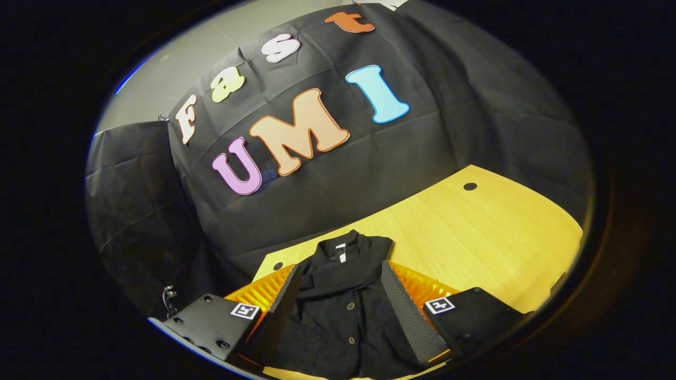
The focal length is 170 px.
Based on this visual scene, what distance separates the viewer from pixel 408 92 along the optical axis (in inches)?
21.02

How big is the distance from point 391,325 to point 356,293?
132mm

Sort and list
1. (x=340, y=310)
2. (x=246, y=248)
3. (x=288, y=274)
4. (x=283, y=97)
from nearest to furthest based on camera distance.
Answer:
(x=288, y=274) → (x=340, y=310) → (x=283, y=97) → (x=246, y=248)

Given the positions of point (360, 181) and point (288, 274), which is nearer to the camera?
point (288, 274)

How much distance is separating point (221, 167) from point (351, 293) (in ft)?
2.712

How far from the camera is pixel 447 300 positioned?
0.065 m

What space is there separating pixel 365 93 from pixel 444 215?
0.594 meters

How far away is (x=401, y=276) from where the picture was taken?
11.1 cm

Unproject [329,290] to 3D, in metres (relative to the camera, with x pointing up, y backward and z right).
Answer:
(-0.234, -0.385, -0.010)

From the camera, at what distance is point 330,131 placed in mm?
644

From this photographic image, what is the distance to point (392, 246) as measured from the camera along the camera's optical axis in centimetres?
46.2

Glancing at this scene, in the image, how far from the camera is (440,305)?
0.063 metres

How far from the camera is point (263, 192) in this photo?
2.503 feet

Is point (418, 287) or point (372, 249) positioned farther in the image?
point (372, 249)

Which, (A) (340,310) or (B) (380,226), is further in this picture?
(B) (380,226)

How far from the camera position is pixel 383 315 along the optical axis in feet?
0.892

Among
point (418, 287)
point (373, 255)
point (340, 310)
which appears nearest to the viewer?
point (418, 287)

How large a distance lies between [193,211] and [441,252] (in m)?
1.275

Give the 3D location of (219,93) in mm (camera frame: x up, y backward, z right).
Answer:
(627, -528, -554)

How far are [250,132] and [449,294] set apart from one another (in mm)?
833

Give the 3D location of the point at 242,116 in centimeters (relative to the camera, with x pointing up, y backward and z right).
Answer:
(45.5, -60.3, -40.9)

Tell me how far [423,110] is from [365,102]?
251 millimetres

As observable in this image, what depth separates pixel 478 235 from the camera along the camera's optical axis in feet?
1.023
